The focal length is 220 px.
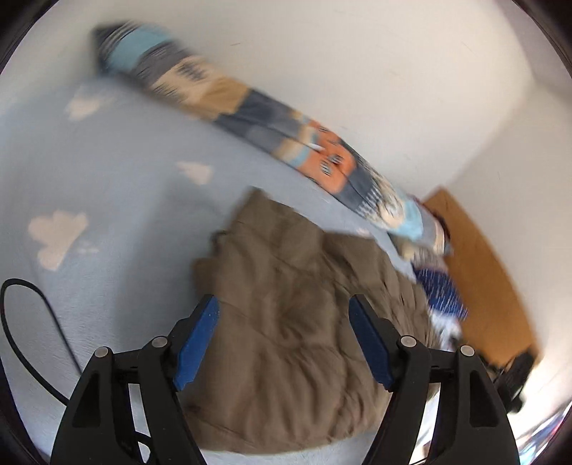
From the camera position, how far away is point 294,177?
2.042 ft

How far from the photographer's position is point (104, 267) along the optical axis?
0.512 ft

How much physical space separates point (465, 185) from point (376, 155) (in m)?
0.691

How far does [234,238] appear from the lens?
0.215m

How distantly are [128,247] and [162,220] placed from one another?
63mm

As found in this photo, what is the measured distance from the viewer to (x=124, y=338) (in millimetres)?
135

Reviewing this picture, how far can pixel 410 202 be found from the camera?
828 millimetres

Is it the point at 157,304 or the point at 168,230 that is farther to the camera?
the point at 168,230

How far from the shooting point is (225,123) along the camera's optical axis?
477 millimetres

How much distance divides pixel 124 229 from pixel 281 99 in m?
0.887

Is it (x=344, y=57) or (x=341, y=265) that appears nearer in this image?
(x=341, y=265)

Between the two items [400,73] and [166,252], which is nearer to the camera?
[166,252]

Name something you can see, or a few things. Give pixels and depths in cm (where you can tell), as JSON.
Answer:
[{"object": "light blue bedsheet", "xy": [124, 200], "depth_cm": 21.8}, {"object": "black cable", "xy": [54, 319]}, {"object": "brown garment", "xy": [293, 315], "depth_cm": 21.3}]

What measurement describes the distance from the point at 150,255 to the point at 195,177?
18.1 centimetres

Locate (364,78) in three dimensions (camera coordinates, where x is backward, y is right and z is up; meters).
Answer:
(-0.760, 0.359, 0.731)

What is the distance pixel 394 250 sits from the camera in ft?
2.828

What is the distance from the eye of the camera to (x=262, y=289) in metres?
0.208

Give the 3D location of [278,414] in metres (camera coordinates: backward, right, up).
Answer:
(-0.139, -0.006, -0.145)
